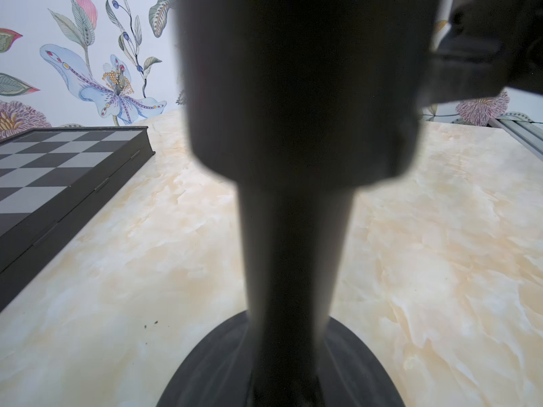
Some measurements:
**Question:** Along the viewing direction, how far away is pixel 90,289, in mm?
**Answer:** about 171 millimeters

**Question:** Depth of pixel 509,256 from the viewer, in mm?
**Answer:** about 178 millimeters

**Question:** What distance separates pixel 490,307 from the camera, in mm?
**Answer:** about 146 millimeters

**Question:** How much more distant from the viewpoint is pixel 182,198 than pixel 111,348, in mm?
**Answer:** about 122 millimeters

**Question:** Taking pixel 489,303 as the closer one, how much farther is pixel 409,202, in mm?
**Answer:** about 93 millimeters

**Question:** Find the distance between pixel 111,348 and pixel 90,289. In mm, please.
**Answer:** about 52 millimeters

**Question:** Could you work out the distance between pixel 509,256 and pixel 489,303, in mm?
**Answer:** about 61 millimeters

